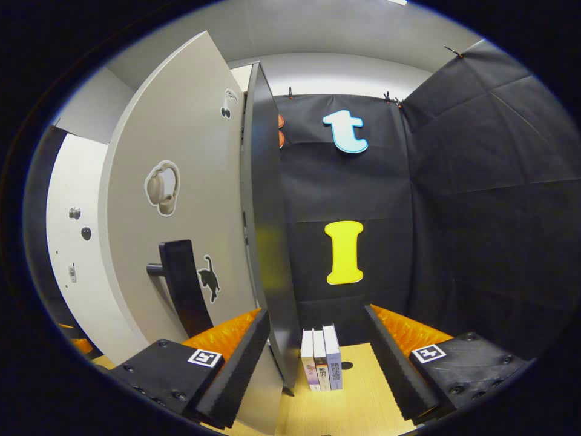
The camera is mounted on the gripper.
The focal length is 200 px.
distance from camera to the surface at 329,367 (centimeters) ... 35.8
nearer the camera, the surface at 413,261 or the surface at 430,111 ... surface at 430,111
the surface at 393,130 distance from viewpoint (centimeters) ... 84.0
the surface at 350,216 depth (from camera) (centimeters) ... 82.4
